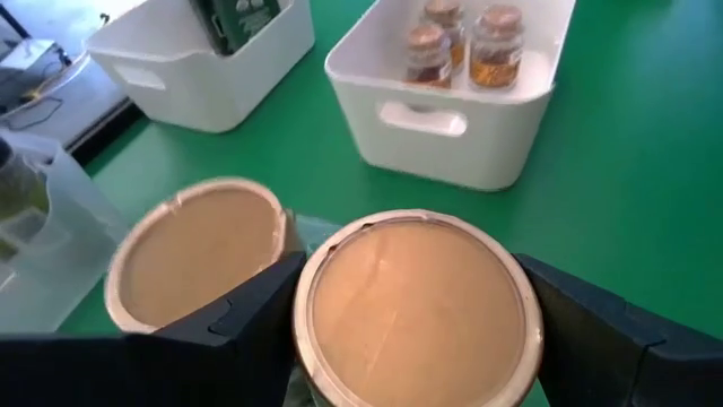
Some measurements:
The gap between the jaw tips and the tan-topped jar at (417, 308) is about 2.5 centimetres.
